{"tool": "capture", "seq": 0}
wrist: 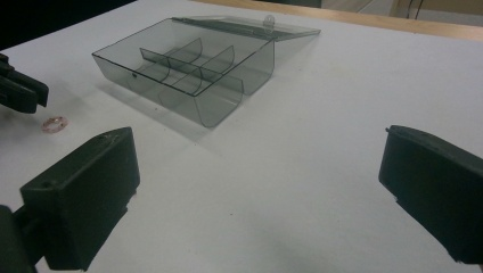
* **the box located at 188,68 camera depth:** 29.2 centimeters
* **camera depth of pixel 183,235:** 16.6 centimeters
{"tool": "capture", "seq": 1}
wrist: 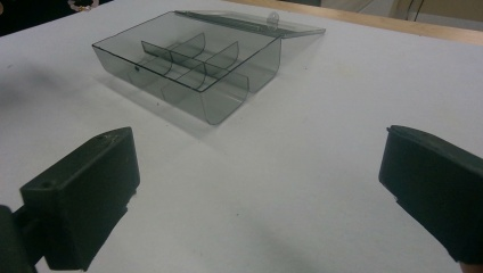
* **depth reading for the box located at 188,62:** 28.8 centimeters
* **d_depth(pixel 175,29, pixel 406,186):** 28.4 centimeters
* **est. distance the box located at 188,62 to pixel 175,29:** 10.9 centimeters
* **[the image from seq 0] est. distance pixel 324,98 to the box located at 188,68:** 15.7 centimeters
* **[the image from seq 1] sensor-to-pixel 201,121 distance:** 24.2 centimeters
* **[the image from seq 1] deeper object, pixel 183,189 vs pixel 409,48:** Pixel 409,48
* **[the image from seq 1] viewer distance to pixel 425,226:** 7.3 centimeters
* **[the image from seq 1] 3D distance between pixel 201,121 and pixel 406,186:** 19.1 centimeters
